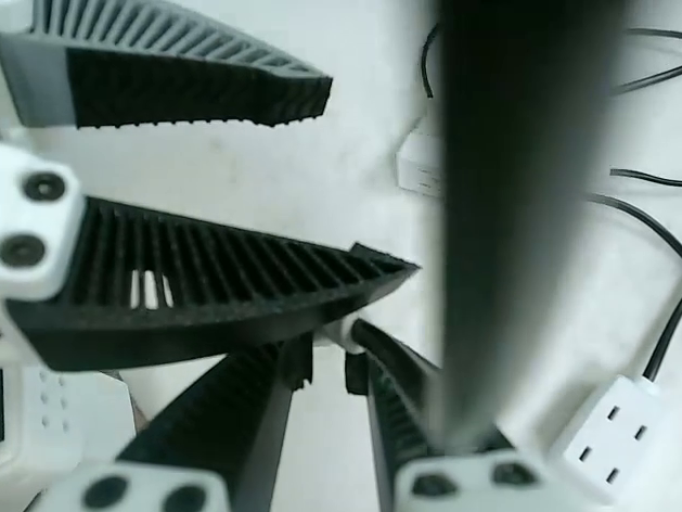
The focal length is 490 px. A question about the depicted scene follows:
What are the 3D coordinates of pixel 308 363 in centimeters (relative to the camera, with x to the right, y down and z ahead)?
(-0.9, 2.9, 13.2)

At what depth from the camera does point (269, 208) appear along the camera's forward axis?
309 millimetres

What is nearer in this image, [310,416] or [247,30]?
[310,416]

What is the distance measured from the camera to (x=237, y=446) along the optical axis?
8.5cm

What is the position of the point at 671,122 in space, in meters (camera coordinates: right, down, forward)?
(0.211, -0.085, 0.308)

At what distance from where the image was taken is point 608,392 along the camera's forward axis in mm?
237

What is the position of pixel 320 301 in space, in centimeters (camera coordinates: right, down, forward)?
(-0.4, 0.9, 10.1)

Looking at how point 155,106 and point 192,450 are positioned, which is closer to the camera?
point 192,450

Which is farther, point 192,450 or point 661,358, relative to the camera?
point 661,358

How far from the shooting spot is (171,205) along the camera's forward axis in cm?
31.6

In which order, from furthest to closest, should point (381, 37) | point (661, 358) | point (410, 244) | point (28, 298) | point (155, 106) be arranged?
point (381, 37)
point (410, 244)
point (661, 358)
point (155, 106)
point (28, 298)

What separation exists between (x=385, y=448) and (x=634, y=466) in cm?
19.4

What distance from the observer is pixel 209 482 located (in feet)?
0.235

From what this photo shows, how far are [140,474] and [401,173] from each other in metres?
0.262

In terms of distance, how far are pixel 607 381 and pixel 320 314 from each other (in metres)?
0.199

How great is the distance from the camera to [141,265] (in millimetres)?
95

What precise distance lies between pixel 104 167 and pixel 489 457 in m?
0.325

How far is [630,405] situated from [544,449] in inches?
1.86

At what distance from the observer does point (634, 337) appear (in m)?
0.248

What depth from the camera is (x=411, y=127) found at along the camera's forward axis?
328 millimetres

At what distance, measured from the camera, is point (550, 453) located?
0.748 feet

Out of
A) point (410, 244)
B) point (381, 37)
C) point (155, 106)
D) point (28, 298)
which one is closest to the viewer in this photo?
point (28, 298)

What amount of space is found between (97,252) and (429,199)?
0.773 ft
